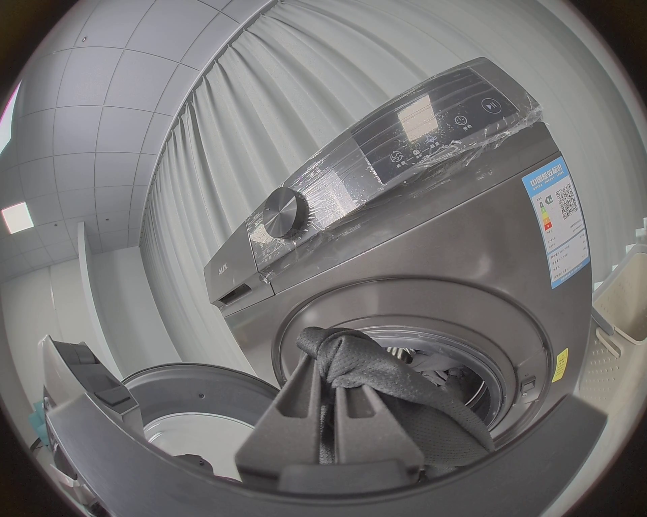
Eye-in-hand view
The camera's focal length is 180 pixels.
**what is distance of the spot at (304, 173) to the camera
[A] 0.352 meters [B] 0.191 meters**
B

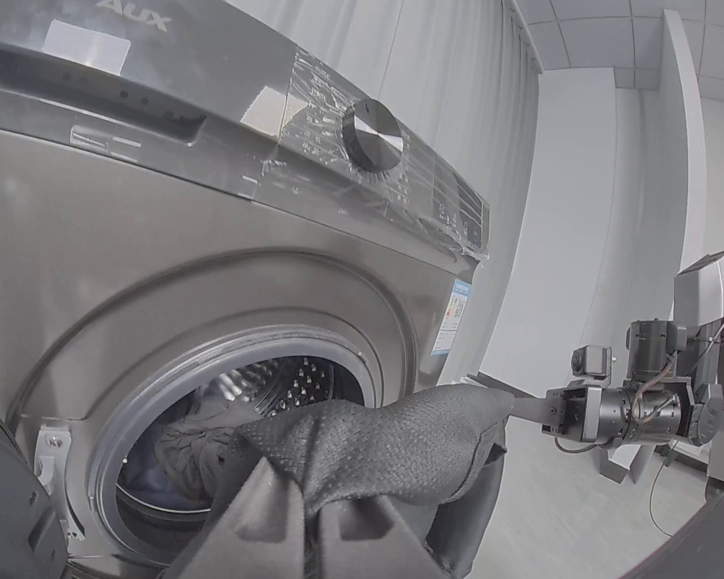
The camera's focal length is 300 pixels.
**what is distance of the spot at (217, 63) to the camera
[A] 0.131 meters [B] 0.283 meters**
A

